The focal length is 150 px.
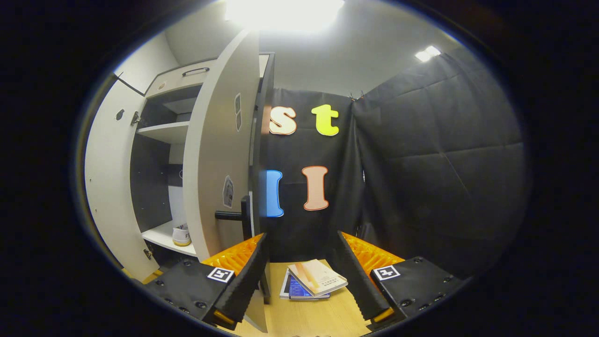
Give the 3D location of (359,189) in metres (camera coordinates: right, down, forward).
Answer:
(0.390, 0.133, 0.922)

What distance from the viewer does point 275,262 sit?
756 mm

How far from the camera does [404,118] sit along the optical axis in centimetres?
55.2

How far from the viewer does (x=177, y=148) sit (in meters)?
0.536

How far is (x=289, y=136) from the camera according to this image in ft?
2.939

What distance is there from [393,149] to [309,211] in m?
0.625

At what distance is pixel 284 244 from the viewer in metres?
0.815

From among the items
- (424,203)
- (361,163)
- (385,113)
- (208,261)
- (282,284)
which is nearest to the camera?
(208,261)

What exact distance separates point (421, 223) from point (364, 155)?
0.605 meters

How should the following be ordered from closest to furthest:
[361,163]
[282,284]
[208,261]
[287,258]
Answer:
[208,261] < [282,284] < [287,258] < [361,163]

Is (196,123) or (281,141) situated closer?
(196,123)

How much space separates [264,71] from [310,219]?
0.879 m

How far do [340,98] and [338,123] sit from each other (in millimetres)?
279

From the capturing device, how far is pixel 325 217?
912mm

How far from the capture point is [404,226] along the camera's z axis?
552 millimetres

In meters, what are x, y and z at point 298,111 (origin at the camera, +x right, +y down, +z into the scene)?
(-0.009, -0.469, 0.945)

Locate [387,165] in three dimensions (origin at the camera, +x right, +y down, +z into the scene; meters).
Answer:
(0.459, -0.036, 0.690)

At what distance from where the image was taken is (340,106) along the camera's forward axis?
1026mm

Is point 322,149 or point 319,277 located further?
point 322,149

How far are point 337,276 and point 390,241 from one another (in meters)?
0.375

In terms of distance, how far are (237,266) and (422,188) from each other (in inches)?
26.37

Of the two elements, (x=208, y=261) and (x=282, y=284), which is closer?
(x=208, y=261)

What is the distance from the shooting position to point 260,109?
33.4cm
